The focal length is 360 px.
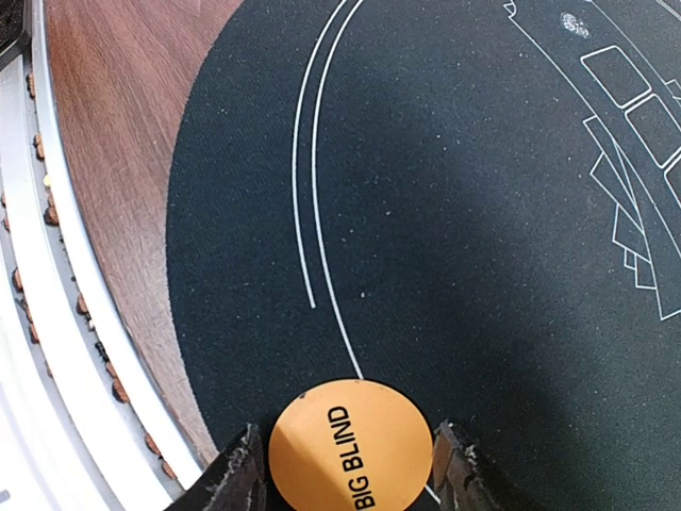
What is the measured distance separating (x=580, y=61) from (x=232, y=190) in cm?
17.4

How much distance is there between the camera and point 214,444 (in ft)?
0.317

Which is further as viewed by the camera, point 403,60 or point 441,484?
point 403,60

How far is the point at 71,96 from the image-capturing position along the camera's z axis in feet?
0.414

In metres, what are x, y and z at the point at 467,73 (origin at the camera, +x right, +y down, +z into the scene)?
(0.050, -0.073, 0.130)

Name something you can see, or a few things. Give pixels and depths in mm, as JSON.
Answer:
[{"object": "metal rail", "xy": [42, 319], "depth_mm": 103}]

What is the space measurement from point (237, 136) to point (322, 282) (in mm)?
60

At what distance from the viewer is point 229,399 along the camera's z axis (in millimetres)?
100

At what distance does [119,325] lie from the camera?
0.343 feet

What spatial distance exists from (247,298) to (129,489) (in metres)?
0.083

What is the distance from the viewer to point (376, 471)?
0.092 meters

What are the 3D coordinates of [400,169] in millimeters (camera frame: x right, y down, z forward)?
(18, -28, 118)

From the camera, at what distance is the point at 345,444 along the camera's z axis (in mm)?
94

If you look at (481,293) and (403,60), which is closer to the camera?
(481,293)

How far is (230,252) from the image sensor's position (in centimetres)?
11.0

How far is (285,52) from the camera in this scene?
0.424 ft

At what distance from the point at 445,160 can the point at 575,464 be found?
121 millimetres
